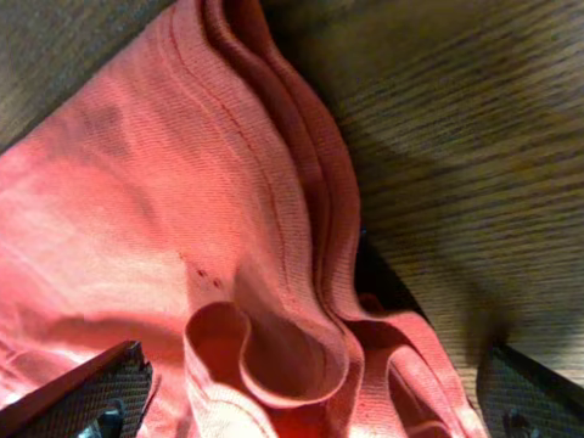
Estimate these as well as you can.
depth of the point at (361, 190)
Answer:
8.7 cm
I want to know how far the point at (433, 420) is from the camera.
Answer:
10.2 cm
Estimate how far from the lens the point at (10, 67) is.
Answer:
12.7 cm
